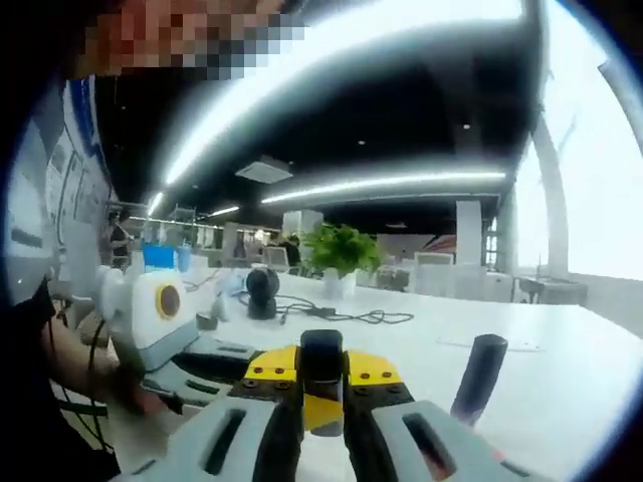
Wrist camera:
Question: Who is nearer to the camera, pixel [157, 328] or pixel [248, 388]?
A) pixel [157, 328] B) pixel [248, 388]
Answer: B) pixel [248, 388]

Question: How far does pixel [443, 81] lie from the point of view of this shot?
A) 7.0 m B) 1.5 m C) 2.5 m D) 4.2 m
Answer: B) 1.5 m

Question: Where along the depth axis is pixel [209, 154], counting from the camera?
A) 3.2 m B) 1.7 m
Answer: A) 3.2 m

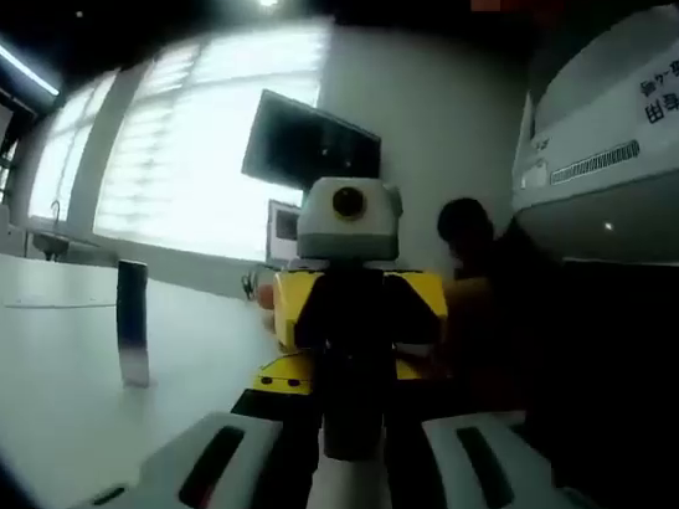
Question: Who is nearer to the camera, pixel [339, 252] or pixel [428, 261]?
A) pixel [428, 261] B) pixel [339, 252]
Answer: B) pixel [339, 252]

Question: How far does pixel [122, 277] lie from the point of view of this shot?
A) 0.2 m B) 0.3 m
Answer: A) 0.2 m

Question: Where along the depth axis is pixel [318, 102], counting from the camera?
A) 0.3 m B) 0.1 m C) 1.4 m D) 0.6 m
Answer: C) 1.4 m

